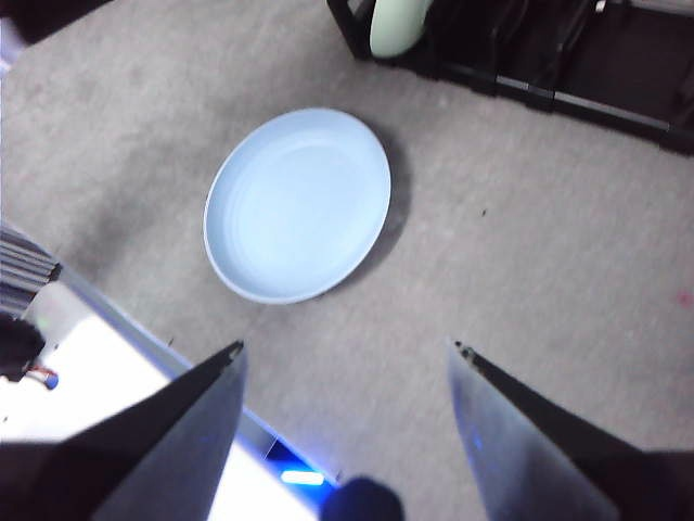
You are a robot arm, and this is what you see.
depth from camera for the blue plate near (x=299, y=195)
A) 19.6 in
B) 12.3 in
A
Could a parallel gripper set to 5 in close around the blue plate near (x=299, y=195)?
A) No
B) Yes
A
